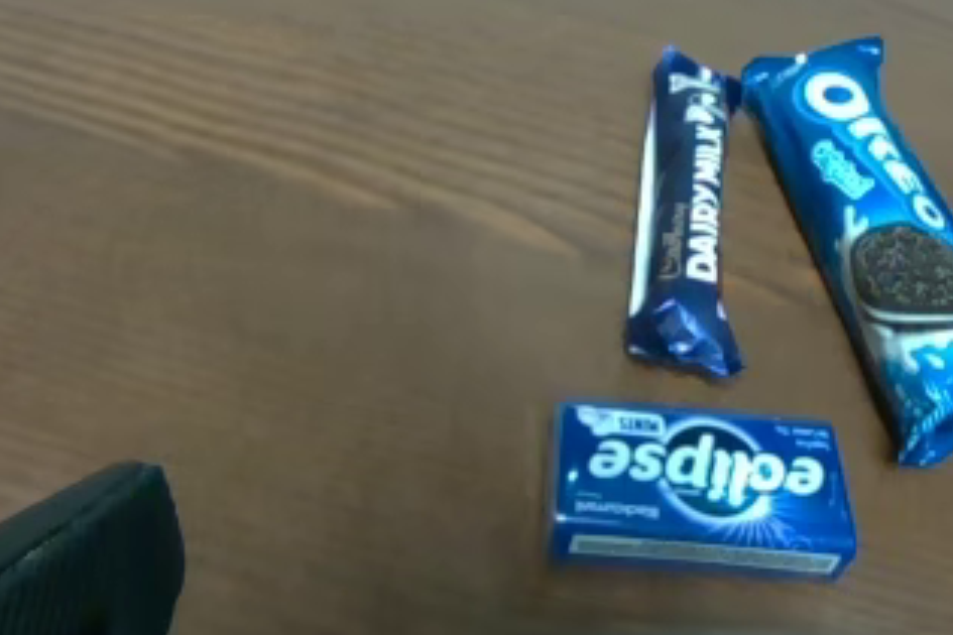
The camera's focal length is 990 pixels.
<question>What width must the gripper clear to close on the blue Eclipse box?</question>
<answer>Approximately 3.9 centimetres</answer>
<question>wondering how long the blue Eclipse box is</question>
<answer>Approximately 7.5 centimetres</answer>
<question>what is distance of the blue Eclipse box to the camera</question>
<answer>Approximately 24.5 centimetres</answer>
